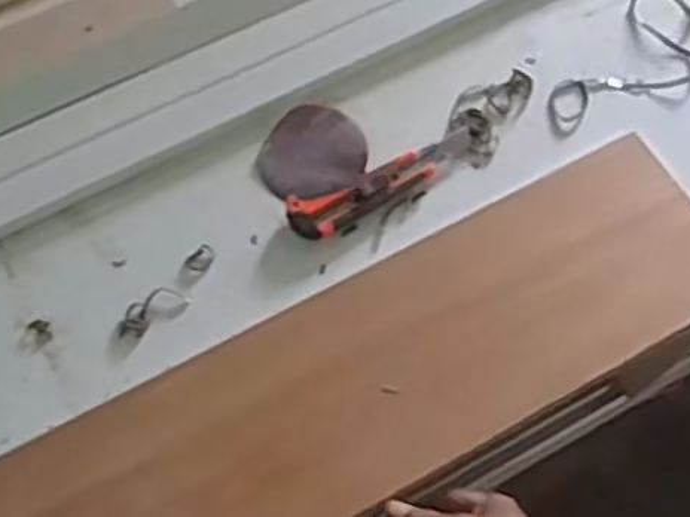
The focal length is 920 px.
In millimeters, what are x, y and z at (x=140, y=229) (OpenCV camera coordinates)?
(-177, -25, 790)

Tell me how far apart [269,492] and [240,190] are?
26.3cm

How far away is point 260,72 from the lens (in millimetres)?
847

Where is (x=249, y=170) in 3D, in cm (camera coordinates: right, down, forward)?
(-8.6, -7.9, 82.0)

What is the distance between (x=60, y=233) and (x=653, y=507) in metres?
1.11

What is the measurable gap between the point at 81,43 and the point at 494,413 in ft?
1.64

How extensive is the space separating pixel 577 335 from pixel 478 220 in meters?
0.13

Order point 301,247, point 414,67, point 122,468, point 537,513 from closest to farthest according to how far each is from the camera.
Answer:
1. point 122,468
2. point 301,247
3. point 414,67
4. point 537,513

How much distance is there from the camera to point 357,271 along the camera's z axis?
2.570ft

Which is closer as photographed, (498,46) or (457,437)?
(457,437)

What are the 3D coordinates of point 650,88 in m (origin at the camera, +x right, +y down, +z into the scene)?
(0.285, -0.159, 0.873)

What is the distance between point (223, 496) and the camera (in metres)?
0.70

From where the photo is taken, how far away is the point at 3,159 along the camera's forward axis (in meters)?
0.80

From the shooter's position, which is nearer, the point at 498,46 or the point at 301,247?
the point at 301,247

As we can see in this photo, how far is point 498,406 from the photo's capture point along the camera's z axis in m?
0.73

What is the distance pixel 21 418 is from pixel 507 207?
1.454 ft

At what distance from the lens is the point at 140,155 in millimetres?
820

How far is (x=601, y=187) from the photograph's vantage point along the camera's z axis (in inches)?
32.08

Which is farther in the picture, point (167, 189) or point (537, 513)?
point (537, 513)

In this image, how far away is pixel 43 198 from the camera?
0.79 m

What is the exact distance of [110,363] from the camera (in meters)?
0.74

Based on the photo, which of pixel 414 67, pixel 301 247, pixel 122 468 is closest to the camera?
pixel 122 468

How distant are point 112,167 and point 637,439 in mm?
1088
